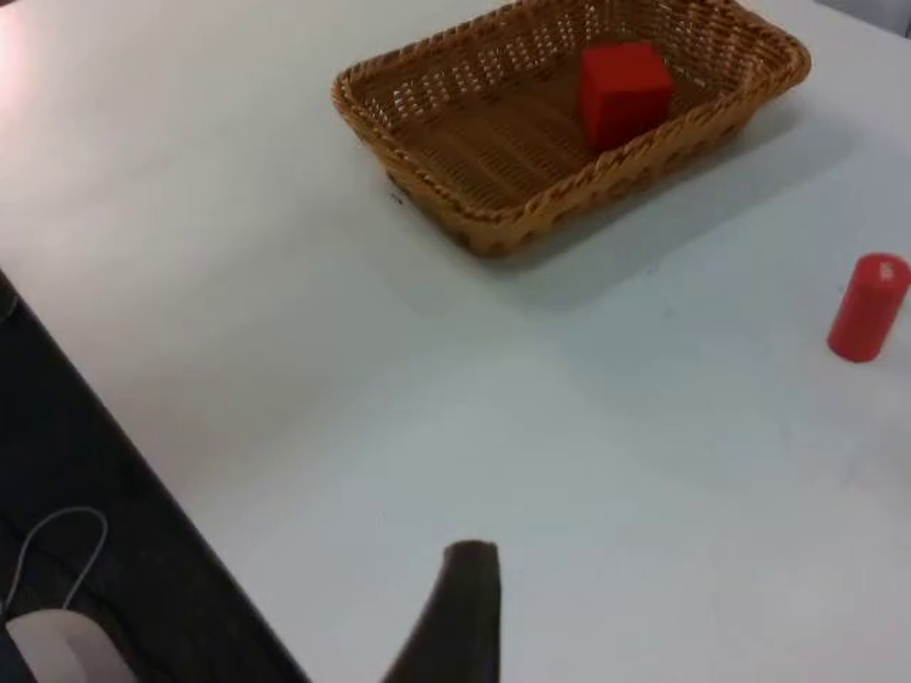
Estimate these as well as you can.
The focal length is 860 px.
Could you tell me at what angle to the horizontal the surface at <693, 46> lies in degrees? ~73°
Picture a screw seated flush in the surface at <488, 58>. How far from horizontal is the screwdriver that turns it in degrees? ~18°
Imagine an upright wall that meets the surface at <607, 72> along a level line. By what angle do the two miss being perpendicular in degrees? ~3°
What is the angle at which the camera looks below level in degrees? ~48°
